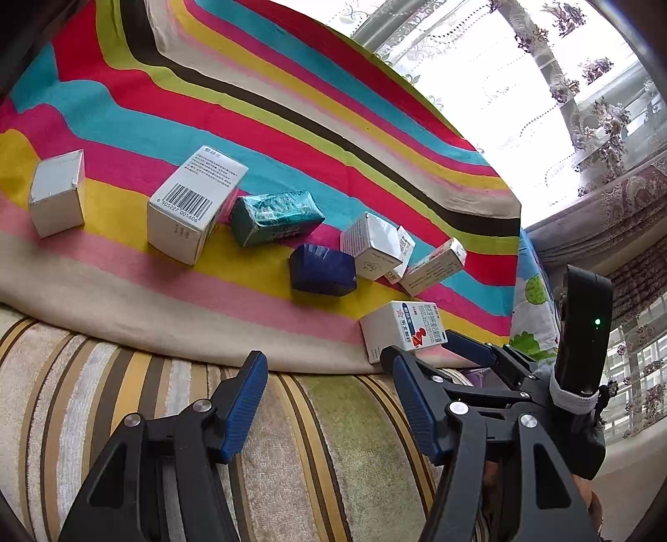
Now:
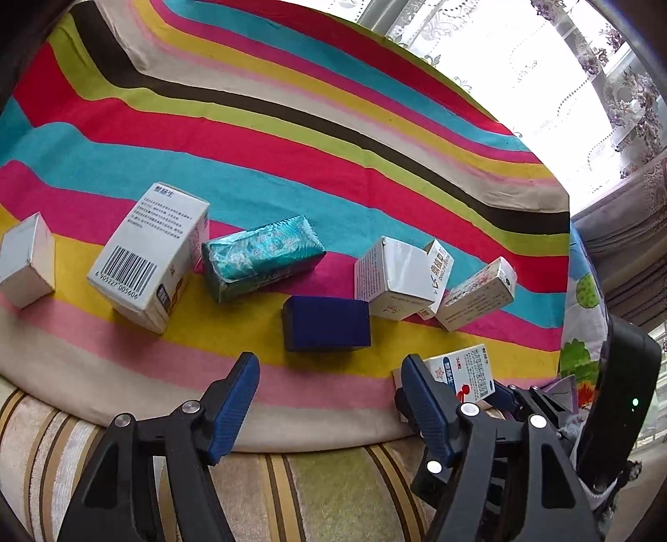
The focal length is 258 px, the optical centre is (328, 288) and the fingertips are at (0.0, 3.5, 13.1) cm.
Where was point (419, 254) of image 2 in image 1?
[391, 228]
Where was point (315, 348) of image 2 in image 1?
[313, 289]
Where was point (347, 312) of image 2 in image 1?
[340, 260]
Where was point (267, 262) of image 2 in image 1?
[285, 217]
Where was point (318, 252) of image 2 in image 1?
[319, 217]
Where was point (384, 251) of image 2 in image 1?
[367, 221]
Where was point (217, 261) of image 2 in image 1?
[252, 210]
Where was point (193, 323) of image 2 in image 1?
[219, 260]
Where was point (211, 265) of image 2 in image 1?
[246, 213]
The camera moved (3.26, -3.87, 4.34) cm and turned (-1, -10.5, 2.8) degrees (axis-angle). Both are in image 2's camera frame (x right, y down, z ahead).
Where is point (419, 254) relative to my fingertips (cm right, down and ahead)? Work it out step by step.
Same point in image 1: (391, 228)
Lens distortion: too large to triangulate
Depth by eye ≈ 16.7 cm
Right of the camera ≈ 6.2 cm
Down from the camera ≈ -2.3 cm
Offset = (right, down, depth) − fingertips = (6.2, -2.3, 16.7) − (0.0, 3.5, 13.1) = (6.2, -5.8, 3.6) cm
Between the fingers? no
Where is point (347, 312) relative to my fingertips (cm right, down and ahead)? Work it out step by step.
Same point in image 1: (340, 260)
Lens distortion: small
With the camera's turn undone = (340, 260) rotated by (1, 10.5, -2.8) degrees = (387, 253)
Disparity in y = 253 − 312 = -59 px
Pixels from centre = 253 − 288 = -35 px
Depth = (focal length × move down − pixels from centre × move ahead) ÷ disparity = (258 × (-3.87) − (-35) × 4.34) ÷ (-59) = (-998.46 − (-151.9)) ÷ (-59) = -846.56 ÷ (-59) = 14.3 cm
Right of the camera = (x − centre x) × depth ÷ focal length = (347 − 328) × 14.3 ÷ 258 = 1.1 cm
Down from the camera = (y − centre y) × depth ÷ focal length = (312 − 288) × 14.3 ÷ 258 = 1.3 cm
Offset = (right, down, depth) − fingertips = (1.1, 1.3, 14.3) − (0.0, 3.5, 13.1) = (1.1, -2.2, 1.2) cm
Between the fingers? no
